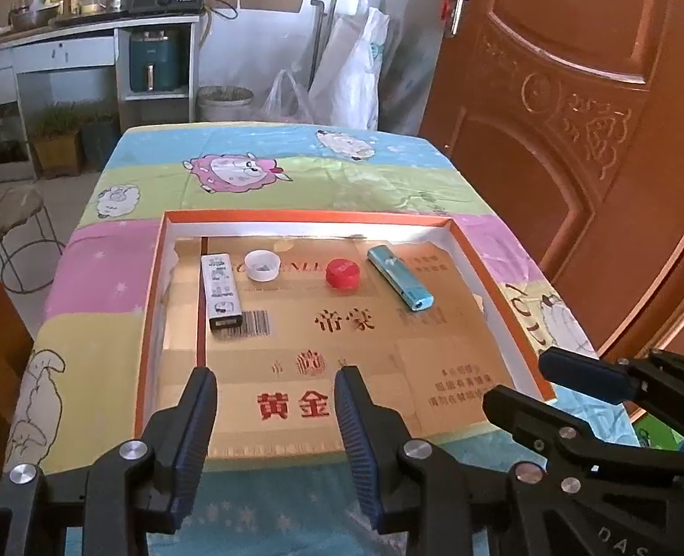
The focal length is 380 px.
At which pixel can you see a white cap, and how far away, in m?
[262, 266], 0.317 m

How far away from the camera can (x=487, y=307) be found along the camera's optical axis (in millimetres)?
348

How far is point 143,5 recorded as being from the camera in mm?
1038

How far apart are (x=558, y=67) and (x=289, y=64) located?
5.233ft

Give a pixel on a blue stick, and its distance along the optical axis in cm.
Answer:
(399,277), 34.2 cm

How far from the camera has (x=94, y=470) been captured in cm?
6.0

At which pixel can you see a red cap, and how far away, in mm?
(342, 275), 327 mm

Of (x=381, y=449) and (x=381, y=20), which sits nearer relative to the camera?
(x=381, y=449)

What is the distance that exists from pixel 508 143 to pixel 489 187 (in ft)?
0.41

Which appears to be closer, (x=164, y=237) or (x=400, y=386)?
(x=400, y=386)

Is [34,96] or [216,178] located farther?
[34,96]

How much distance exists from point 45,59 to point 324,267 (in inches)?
64.00

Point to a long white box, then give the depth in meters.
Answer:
(222, 290), 0.285 meters

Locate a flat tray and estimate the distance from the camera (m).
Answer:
(153, 316), 0.246 m

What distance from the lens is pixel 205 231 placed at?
34.0 cm

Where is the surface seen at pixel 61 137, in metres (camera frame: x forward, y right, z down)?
(1.306, -1.260, -0.665)

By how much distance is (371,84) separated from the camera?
4.339 feet

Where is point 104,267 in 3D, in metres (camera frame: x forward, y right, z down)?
(0.290, -0.210, -0.010)

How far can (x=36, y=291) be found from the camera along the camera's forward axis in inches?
38.01

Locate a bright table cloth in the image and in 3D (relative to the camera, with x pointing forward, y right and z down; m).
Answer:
(96,341), at (0.236, -0.180, 0.048)

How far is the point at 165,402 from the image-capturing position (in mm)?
218

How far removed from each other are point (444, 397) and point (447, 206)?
0.30 metres

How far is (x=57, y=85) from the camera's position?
4.300 ft
